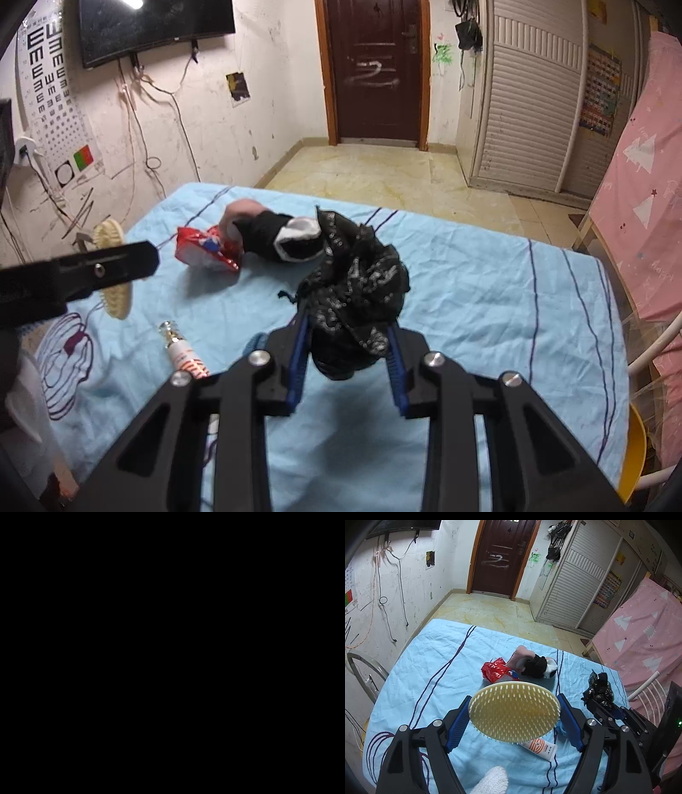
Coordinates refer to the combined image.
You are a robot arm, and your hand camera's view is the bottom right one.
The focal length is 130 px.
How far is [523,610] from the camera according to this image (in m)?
2.044

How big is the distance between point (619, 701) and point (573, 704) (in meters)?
0.184

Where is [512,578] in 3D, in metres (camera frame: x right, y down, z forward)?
(-0.029, -1.463, 1.897)

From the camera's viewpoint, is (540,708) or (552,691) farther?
(552,691)

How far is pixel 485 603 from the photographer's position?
189.8 centimetres

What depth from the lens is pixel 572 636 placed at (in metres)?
1.941

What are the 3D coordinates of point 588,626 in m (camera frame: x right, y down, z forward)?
(1.351, -0.668, 2.009)

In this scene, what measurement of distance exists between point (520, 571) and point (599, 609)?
1477 millimetres

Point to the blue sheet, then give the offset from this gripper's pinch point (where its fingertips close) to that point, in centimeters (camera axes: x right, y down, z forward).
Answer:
(429, 667), offset (-14.3, -2.8, 5.5)

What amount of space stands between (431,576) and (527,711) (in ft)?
5.693

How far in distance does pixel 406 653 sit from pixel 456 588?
232.9 cm

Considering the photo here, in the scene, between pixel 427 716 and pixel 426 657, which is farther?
pixel 426 657

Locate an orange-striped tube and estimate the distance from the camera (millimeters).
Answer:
(541,749), 146 millimeters

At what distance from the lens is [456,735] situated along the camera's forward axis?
0.073 m

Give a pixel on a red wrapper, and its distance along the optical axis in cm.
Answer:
[493,670], 17.3 cm

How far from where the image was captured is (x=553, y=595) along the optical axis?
1555 mm

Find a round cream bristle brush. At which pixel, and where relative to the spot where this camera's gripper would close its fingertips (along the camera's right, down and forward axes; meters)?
(513, 710), offset (0.000, 0.003, -0.031)

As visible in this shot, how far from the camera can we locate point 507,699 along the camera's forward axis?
98mm

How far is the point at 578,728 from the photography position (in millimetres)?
69

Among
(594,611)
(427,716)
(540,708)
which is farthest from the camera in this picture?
(594,611)

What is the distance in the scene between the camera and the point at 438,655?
0.675 ft
